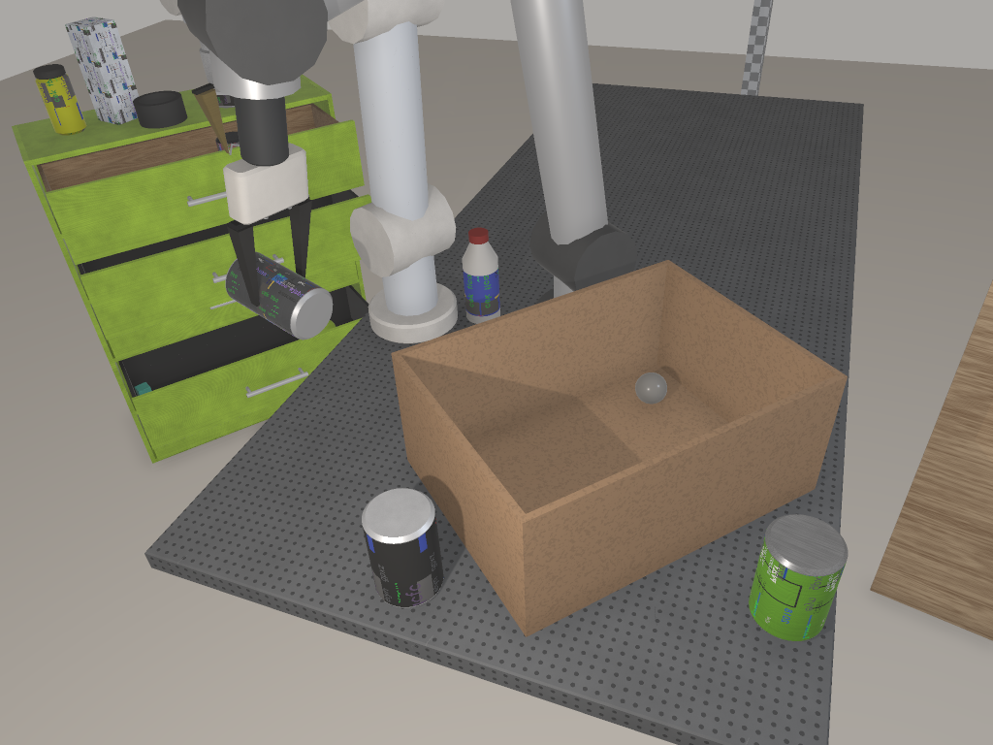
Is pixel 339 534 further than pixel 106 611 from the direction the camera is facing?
No

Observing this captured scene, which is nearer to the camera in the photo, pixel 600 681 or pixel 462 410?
pixel 600 681

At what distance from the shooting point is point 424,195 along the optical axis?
1.110 metres

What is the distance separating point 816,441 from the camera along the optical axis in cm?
87.2

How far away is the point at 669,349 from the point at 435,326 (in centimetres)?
35.4

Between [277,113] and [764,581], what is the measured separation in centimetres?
66.5

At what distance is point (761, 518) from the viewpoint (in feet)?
2.953

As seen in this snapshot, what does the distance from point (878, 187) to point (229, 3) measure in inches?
122.15

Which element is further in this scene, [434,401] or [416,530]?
[434,401]

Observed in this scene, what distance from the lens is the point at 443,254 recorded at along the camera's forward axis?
1.431 m

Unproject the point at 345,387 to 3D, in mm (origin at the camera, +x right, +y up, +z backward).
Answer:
(-218, -22, -1128)

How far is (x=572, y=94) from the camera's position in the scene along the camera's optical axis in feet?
3.124

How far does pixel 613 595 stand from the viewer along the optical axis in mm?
825

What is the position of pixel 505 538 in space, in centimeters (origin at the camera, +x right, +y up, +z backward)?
(0.9, -15.8, -74.3)

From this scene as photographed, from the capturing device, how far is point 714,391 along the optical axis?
1.034 metres

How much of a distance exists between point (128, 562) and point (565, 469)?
1.276m

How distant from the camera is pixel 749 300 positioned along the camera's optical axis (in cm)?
126.6
